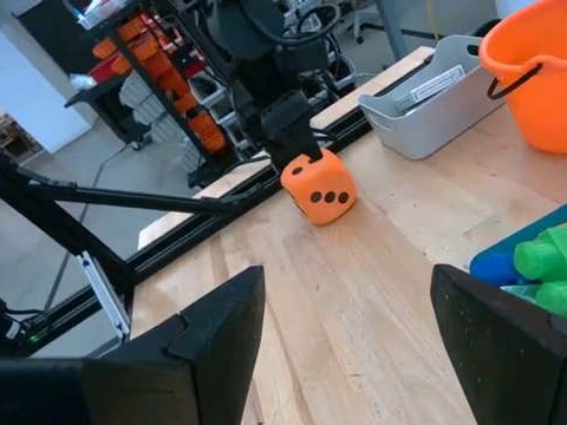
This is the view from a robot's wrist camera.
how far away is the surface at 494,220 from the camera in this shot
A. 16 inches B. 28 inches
A
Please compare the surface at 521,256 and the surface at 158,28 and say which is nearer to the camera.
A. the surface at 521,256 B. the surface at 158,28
A
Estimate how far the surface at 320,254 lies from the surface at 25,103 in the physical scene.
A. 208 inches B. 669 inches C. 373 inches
A
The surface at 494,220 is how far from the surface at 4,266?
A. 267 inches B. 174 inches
B
